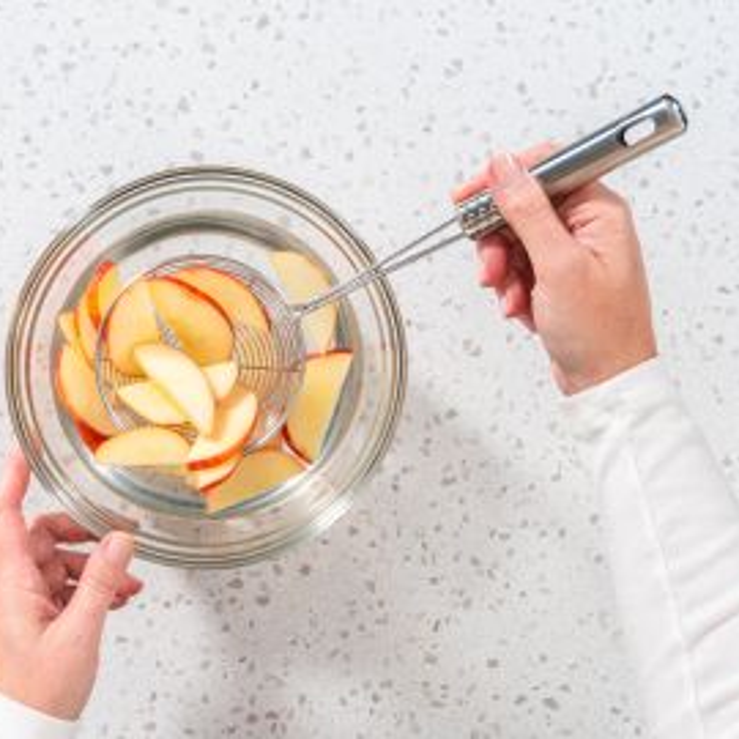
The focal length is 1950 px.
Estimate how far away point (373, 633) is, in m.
1.172
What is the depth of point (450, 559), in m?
1.170
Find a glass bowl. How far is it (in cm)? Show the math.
Position in the image: (236, 236)
Opposite edges: (190, 168), (220, 565)
Apparent size = √((220 - 190)² + (565 - 168)²) = 398 px
Actual size ≈ 22.5 cm
Depth = focal length × actual size / apparent size = 1950 × 22.5 / 398 = 110.2 cm
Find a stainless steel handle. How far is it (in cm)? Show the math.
Position in the image: (587, 160)
Opposite edges: (461, 225), (682, 108)
Apparent size = √((682 - 461)² + (225 - 108)²) = 250 px
Actual size ≈ 12.9 cm
Depth = focal length × actual size / apparent size = 1950 × 12.9 / 250 = 100.6 cm
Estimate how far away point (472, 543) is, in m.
1.170
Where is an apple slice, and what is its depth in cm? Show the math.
Position in the image: (316, 403)
Opposite edges: (299, 452), (335, 351)
Apparent size = √((335 - 299)² + (452 - 351)²) = 107 px
Actual size ≈ 6.0 cm
Depth = focal length × actual size / apparent size = 1950 × 6.0 / 107 = 109.3 cm
